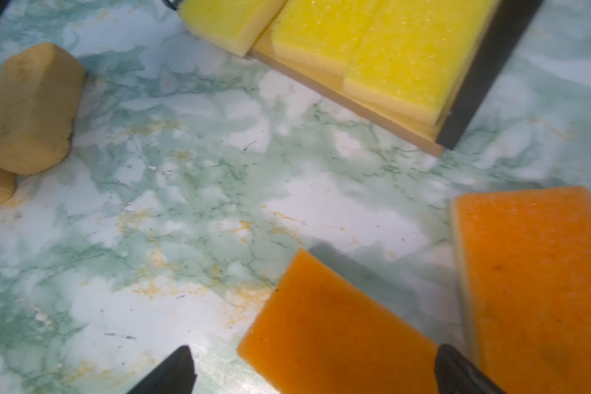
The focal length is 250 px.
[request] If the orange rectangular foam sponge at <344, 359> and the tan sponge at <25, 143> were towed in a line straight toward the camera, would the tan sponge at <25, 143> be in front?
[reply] No.
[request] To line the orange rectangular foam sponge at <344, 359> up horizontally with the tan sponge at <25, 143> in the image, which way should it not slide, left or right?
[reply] Right.
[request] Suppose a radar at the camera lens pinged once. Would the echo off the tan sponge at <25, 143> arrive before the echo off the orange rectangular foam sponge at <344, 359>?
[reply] No.
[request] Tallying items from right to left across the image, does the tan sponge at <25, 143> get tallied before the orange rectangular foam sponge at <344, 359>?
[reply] No.
